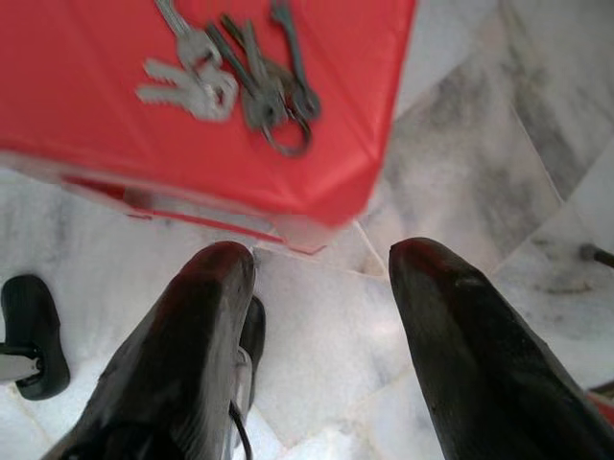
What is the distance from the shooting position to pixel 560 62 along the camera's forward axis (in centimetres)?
70.8

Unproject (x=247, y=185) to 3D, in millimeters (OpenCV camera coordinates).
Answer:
(-31, -22, 205)

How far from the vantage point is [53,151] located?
198 mm

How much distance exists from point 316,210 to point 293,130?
0.150 ft

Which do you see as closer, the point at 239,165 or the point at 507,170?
the point at 239,165

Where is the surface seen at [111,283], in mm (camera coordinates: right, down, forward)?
(-316, 91, 629)

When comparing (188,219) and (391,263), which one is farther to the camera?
(188,219)

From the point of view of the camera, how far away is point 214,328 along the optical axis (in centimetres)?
6.5

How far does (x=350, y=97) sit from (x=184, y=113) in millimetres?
89

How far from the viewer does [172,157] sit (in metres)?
0.201

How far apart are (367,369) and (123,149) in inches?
22.92

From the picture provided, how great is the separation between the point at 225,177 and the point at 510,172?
2.104 ft

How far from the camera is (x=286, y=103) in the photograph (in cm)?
20.4

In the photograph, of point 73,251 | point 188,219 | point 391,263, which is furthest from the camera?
point 73,251

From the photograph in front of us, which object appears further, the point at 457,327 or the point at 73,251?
the point at 73,251

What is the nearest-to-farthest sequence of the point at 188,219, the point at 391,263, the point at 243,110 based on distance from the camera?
the point at 391,263
the point at 243,110
the point at 188,219

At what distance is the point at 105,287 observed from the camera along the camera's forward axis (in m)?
0.628

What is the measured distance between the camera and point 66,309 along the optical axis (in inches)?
24.52

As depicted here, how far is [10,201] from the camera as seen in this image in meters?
0.617

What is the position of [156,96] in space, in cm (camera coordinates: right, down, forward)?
(-7.6, -6.7, 19.8)

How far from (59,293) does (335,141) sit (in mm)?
605

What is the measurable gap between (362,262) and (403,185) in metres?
0.153

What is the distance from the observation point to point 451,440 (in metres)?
0.070
